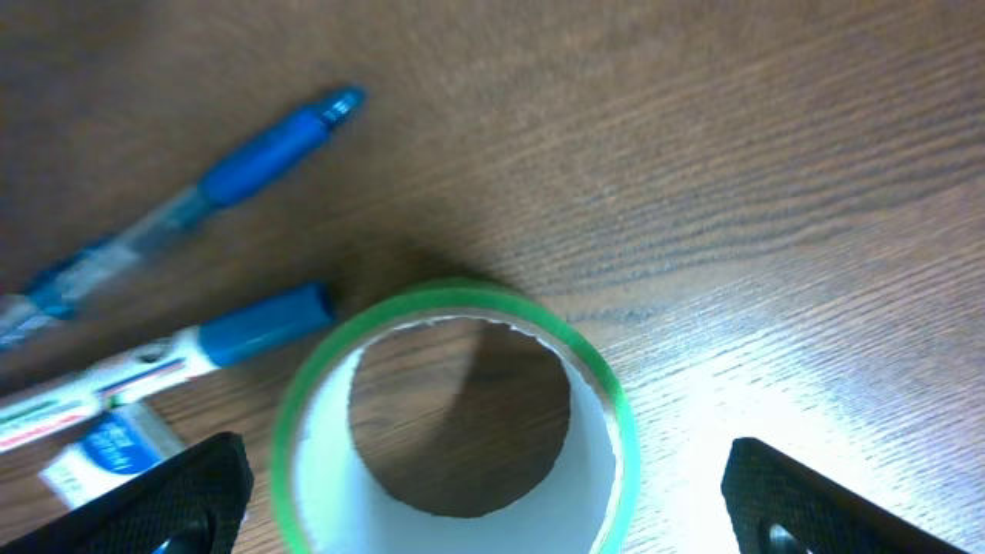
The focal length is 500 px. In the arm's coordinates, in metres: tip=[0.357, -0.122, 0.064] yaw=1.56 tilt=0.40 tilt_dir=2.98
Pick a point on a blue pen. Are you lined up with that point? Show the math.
Blue pen: at (42, 307)
Going straight down, the gripper lands at: (475, 370)
Gap right in the image ≈ -0.134 m
Gap up in the image ≈ 0.022 m
Image right, in the arm's axes = (cos(yaw), sin(yaw)) = (cos(1.56), sin(1.56)) = (0.011, 1.000)
Image up, in the arm's axes = (-sin(yaw), cos(yaw)) = (-1.000, 0.011)
Move = gap right · image right + gap up · image up = -0.134 · (0.011, 1.000) + 0.022 · (-1.000, 0.011) = (-0.023, -0.134) m
Target = tip + move = (0.357, -0.122) + (-0.023, -0.134) = (0.334, -0.256) m
Length of the move = √((-0.023)² + (-0.134)²) = 0.136 m
Lined up (within 0.02 m)? 0.136 ≥ 0.02, so no
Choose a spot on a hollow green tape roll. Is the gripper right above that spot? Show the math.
Hollow green tape roll: at (340, 516)
Going straight down, the gripper lands at: (475, 370)
Gap right in the image ≈ -0.038 m
Gap up in the image ≈ -0.033 m
Image right, in the arm's axes = (cos(yaw), sin(yaw)) = (cos(1.56), sin(1.56)) = (0.011, 1.000)
Image up, in the arm's axes = (-sin(yaw), cos(yaw)) = (-1.000, 0.011)
Move = gap right · image right + gap up · image up = -0.038 · (0.011, 1.000) + (-0.033) · (-1.000, 0.011) = (0.033, -0.038) m
Target = tip + move = (0.357, -0.122) + (0.033, -0.038) = (0.390, -0.160) m
Length of the move = √(0.033² + (-0.038)²) = 0.050 m
Lined up (within 0.02 m)? 0.050 ≥ 0.02, so no
